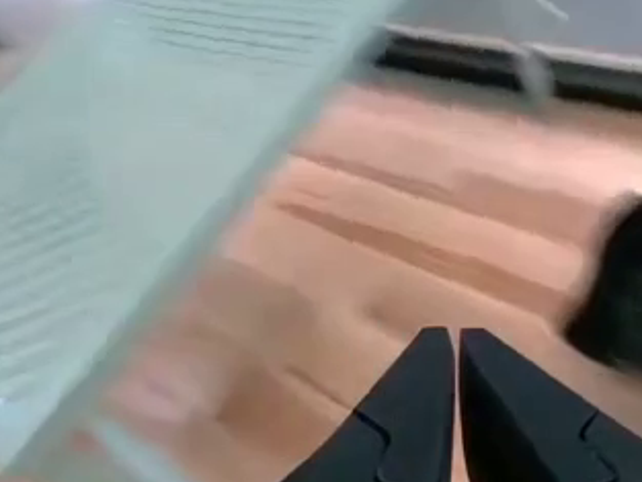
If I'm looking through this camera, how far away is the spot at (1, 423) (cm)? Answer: I'd estimate 23.4 cm.
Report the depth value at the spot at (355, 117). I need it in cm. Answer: 49.0 cm or so.
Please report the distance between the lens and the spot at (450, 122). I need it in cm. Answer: The spot at (450, 122) sits about 44.3 cm away.
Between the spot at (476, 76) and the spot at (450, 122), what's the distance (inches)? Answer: approx 1.6 in
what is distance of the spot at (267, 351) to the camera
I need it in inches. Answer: It's 15.8 in away.
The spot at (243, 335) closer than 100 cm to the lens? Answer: yes
